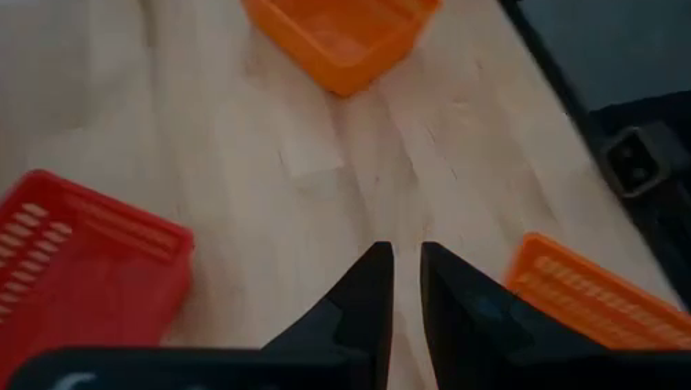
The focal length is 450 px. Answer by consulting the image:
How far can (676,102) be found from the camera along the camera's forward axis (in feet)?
1.974

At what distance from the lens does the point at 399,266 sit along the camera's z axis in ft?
1.024

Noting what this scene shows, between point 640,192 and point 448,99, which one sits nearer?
point 640,192

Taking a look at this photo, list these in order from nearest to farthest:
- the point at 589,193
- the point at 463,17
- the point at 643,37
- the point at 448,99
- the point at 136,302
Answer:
the point at 136,302, the point at 589,193, the point at 448,99, the point at 463,17, the point at 643,37

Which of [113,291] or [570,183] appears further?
[570,183]

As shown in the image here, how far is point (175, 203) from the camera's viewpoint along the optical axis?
328 millimetres

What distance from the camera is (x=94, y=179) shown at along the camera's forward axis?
334 millimetres

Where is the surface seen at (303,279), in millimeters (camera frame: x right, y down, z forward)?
(-28, 57, 306)

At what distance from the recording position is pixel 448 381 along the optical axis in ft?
0.273

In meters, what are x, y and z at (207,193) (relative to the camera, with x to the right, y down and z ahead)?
(-0.101, -0.001, 0.333)

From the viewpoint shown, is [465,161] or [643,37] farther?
[643,37]

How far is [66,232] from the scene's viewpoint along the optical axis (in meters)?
0.301

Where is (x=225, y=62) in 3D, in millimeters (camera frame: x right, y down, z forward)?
(-104, -114, 390)

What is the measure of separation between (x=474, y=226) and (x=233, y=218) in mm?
176

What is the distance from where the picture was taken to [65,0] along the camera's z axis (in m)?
0.417

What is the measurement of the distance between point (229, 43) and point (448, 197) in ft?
0.775

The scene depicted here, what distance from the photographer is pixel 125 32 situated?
401 millimetres

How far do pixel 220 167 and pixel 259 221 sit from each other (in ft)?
0.179

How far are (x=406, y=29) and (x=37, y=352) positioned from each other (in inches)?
13.00

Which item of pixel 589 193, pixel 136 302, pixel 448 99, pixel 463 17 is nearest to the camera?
pixel 136 302

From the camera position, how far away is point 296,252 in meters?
0.314

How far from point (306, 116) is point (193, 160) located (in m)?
0.094

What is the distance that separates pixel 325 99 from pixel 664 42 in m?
1.897
